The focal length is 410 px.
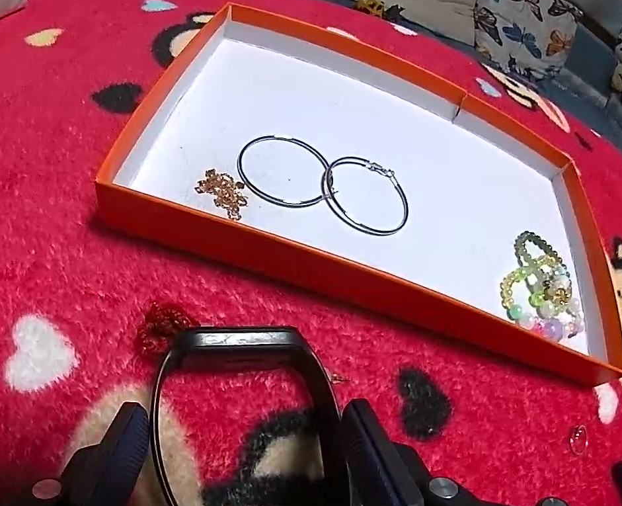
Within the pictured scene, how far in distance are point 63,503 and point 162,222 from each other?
0.359 ft

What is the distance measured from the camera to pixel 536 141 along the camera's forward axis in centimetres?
28.9

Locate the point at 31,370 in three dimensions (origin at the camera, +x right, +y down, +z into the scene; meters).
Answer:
(-0.101, 0.041, 0.117)

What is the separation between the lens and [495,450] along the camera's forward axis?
0.534ft

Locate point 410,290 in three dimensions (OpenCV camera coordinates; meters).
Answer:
(0.039, 0.014, 0.155)

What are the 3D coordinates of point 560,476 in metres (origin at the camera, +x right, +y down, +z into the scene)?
(0.143, 0.112, 0.166)

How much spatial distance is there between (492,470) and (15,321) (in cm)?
21.6

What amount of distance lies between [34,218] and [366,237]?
0.157 m

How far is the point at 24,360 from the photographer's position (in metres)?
0.118

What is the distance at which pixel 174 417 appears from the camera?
4.99 inches

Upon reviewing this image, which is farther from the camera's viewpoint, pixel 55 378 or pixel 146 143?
pixel 146 143

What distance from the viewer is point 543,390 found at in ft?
0.632

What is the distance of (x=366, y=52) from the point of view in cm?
26.5

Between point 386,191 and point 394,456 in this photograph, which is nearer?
point 394,456

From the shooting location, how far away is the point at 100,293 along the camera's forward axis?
0.143m

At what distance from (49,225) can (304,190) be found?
0.122 meters

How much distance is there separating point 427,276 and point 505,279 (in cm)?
5.9

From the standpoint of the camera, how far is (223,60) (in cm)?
24.7

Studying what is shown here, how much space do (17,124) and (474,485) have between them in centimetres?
29.8

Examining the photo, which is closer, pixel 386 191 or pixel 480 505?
pixel 480 505

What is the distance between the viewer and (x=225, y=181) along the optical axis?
189mm

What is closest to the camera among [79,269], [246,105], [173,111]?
[79,269]

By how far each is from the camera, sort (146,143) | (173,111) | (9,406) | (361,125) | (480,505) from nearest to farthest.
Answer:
(480,505), (9,406), (146,143), (173,111), (361,125)
